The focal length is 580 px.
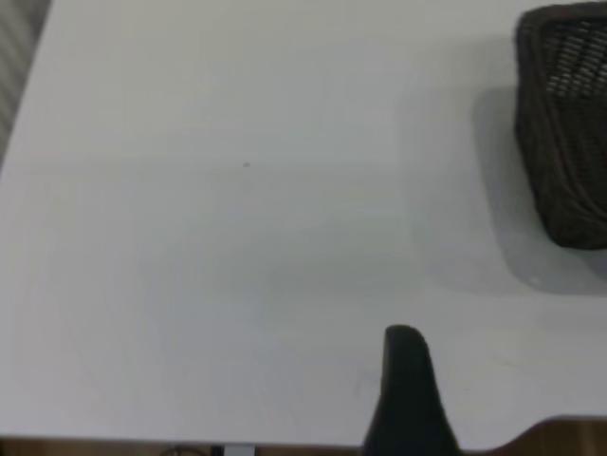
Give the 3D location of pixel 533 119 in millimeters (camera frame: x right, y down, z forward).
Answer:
(162, -84, 425)

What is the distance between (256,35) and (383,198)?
0.709 ft

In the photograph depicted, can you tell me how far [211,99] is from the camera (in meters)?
0.537

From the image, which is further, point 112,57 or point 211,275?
point 112,57

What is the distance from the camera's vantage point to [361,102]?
532mm

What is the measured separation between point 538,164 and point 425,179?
9.1 centimetres

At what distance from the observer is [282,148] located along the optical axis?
511mm

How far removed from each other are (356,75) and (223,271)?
8.94 inches

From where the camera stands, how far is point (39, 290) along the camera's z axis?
0.457m

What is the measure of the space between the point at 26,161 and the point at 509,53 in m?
0.450

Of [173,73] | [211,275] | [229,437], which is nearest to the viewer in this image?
[229,437]

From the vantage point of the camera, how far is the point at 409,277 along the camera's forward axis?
45.4cm

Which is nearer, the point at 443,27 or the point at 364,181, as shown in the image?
the point at 364,181

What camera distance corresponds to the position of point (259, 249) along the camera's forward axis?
46.8 cm

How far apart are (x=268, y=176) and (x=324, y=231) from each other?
7.2 centimetres

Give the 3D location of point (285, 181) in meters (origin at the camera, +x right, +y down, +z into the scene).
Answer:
(-0.021, -0.045, 0.496)

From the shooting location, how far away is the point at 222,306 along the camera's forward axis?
447 mm

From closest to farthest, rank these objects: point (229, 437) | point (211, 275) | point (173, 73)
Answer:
point (229, 437) < point (211, 275) < point (173, 73)

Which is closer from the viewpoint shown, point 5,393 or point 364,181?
point 5,393

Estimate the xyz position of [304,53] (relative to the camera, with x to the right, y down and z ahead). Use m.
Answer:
(-0.005, -0.174, 0.559)

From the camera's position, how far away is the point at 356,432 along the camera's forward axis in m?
0.087

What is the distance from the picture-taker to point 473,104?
52.8cm

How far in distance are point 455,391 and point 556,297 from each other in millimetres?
109
